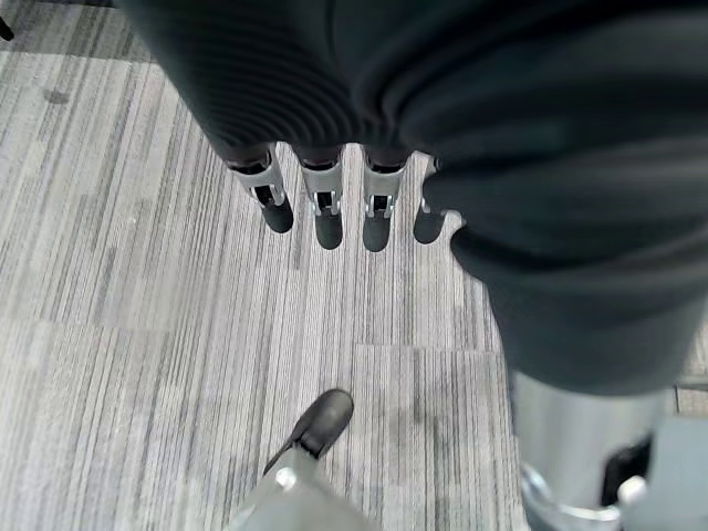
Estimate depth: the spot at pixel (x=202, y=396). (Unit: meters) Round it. It's about 0.54 meters away.
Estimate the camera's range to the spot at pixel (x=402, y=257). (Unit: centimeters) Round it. 61 centimeters.
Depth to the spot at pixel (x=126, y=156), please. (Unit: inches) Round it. 24 inches or so.
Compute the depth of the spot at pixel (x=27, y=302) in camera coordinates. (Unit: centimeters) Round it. It's roughly 54 centimeters from the lens.
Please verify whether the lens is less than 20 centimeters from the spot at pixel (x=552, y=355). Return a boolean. true
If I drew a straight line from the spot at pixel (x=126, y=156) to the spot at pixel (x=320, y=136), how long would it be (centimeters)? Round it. approx 69 centimeters
